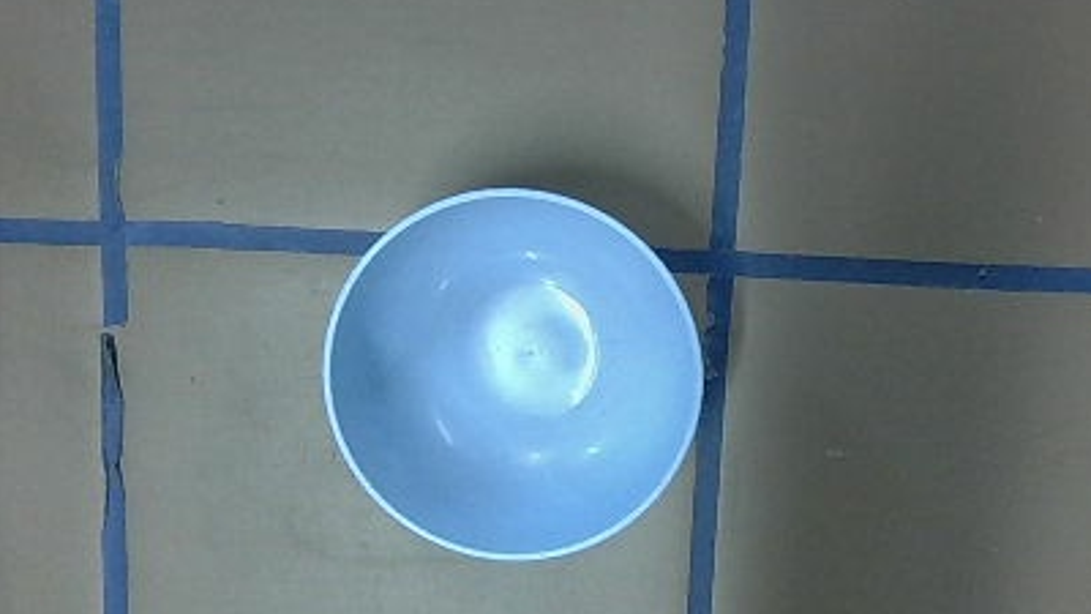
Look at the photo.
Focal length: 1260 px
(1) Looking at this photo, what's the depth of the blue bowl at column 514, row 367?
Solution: 496 mm.
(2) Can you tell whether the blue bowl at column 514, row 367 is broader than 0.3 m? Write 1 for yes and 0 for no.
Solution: 0
